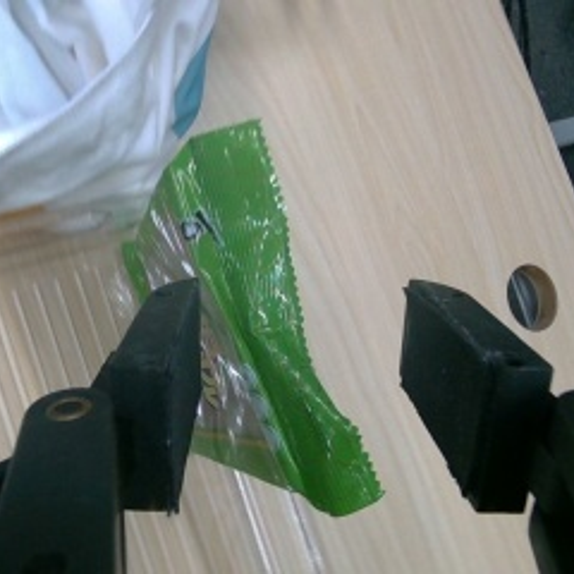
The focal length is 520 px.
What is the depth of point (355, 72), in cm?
35.1
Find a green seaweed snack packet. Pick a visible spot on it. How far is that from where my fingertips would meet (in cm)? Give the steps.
Where the fingertips would meet: pixel (298, 317), depth ≈ 11.2 cm
Green seaweed snack packet: pixel (273, 431), depth ≈ 15.0 cm
Ahead = object depth − fingertip depth = 15.0 − 11.2 = 3.8 cm
Right of the fingertips ≈ -0.4 cm
Down from the fingertips ≈ 3.5 cm
Distance = √(ahead² + right² + down²) = √(3.8² + (-0.4)² + 3.5²) = 5.2 cm
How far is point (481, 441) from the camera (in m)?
0.07
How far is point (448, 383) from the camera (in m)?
0.08
